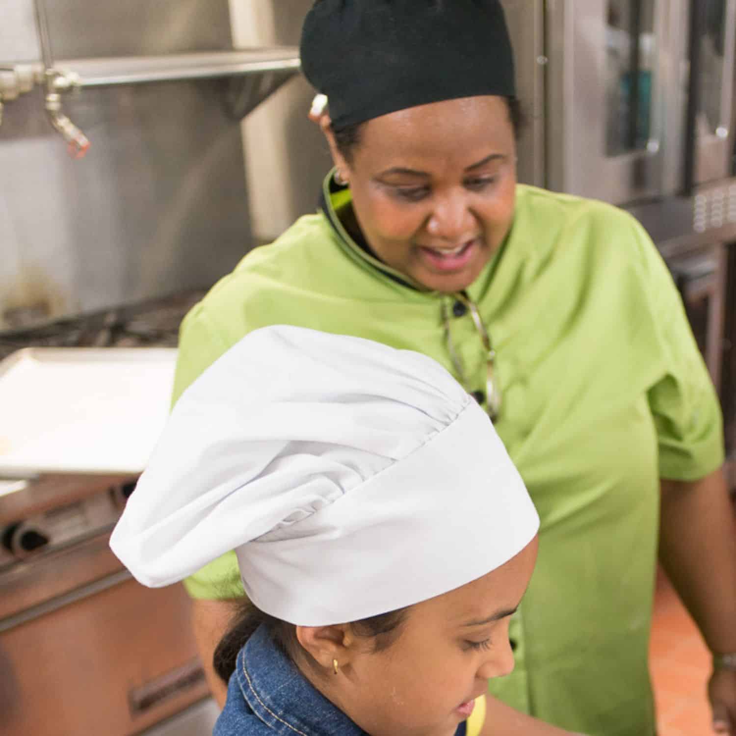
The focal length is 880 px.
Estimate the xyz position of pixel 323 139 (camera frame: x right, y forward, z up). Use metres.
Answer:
(-0.06, 1.11, 0.29)

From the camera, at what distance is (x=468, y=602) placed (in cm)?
71

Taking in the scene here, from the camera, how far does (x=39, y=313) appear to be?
6.50ft

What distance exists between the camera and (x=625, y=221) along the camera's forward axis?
3.59 feet

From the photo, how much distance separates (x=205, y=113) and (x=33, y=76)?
481 millimetres

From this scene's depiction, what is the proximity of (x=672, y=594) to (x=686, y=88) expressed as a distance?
4.68ft

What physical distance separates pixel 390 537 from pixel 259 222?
1.58 meters

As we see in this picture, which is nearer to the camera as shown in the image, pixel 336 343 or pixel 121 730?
pixel 336 343

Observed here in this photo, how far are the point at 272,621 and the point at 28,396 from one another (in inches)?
38.8

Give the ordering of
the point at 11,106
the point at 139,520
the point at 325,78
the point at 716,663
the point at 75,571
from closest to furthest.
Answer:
the point at 139,520, the point at 325,78, the point at 716,663, the point at 75,571, the point at 11,106

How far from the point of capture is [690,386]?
110cm

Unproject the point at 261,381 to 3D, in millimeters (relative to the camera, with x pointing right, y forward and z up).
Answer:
(-80, 657, -10)

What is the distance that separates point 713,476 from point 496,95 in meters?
0.60

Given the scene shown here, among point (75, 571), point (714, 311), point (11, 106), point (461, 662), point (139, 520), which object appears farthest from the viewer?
point (714, 311)

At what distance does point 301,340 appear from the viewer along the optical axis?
69 centimetres

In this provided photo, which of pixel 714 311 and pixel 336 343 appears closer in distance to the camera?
pixel 336 343

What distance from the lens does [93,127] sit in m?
1.96

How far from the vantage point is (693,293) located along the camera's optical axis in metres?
2.28

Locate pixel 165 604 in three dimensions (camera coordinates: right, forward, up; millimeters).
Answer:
(-362, 1566, -423)

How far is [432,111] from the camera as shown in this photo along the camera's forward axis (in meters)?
0.87

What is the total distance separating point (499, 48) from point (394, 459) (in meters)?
0.50

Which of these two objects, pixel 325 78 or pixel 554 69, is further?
pixel 554 69

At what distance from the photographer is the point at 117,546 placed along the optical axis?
2.05ft
